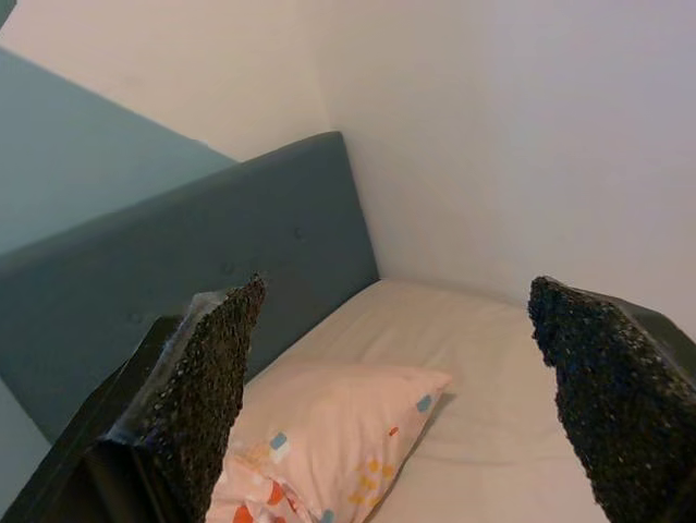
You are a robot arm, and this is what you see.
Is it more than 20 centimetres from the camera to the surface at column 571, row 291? no
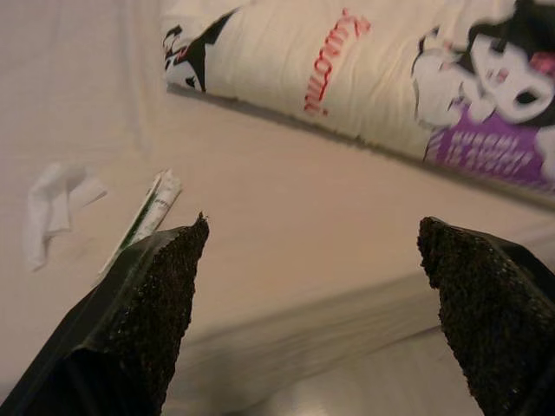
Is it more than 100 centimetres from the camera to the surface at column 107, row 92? no
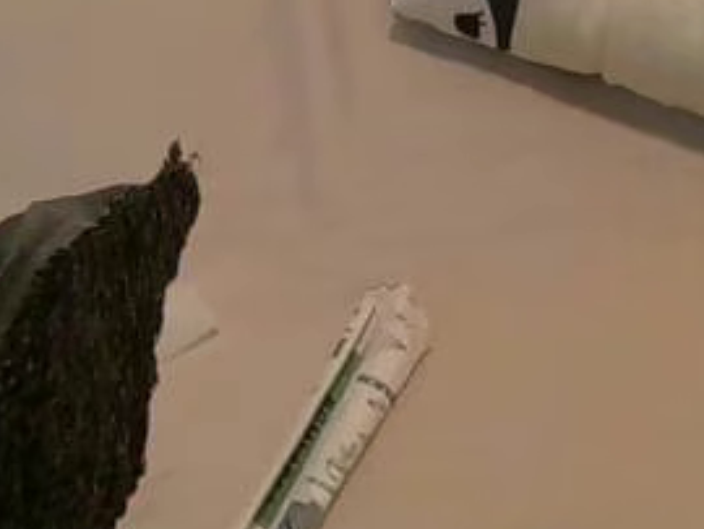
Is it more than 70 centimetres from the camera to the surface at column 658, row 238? no
